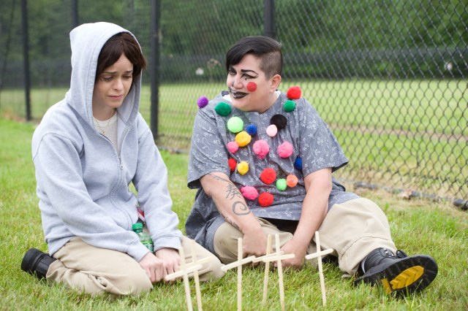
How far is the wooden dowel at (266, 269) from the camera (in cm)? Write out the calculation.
Endpoints: (270, 234), (263, 305)
Physical size ≈ 25.8 cm
Size in the image = √((270 - 263)² + (305 - 234)²) = 71 px
Focal length ≈ 560 px
Depth = focal length · physical size / size in the image = 560 · 25.8 / 71 = 203.5 cm
